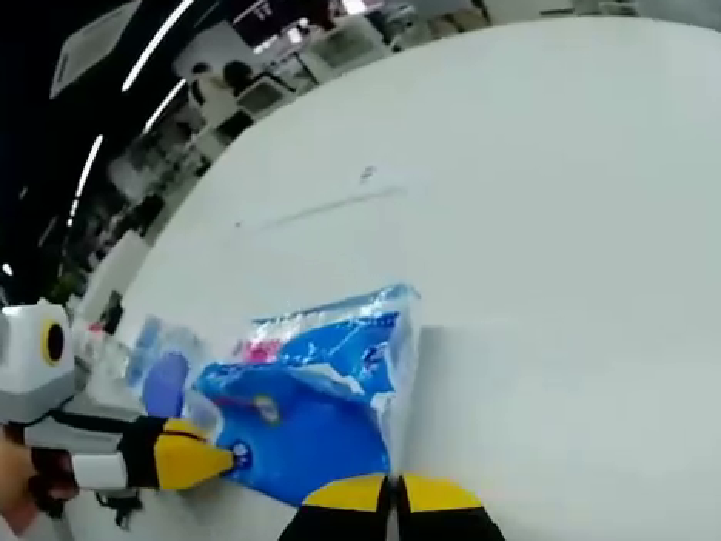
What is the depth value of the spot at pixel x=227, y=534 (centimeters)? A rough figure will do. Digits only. 14
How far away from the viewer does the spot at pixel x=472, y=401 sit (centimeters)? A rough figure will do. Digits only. 13
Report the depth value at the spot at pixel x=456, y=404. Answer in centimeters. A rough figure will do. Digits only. 13
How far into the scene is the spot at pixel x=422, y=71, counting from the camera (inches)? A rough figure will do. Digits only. 18
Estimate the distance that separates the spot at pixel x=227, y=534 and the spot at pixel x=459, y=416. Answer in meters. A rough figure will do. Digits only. 0.16
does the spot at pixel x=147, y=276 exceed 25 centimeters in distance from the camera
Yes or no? yes
